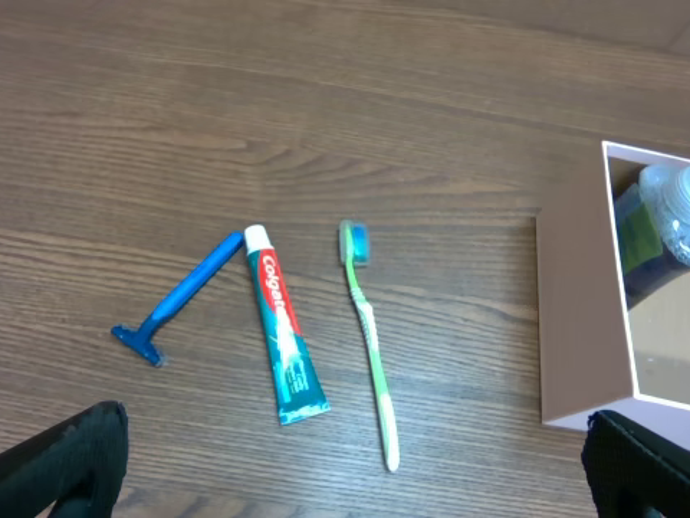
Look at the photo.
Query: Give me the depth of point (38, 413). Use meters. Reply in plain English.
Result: In this image, the depth of point (38, 413) is roughly 0.30 meters.
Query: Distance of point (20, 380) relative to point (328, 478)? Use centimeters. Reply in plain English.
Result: The straight-line distance between point (328, 478) and point (20, 380) is 21 centimeters.
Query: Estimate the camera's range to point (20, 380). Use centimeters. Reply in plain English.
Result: Point (20, 380) has a depth from the camera of 31 centimeters.
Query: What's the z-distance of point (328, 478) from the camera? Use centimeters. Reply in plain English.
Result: The distance from the camera to point (328, 478) is 30 centimeters.
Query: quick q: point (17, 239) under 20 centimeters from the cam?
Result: no
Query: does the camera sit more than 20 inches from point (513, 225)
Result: no
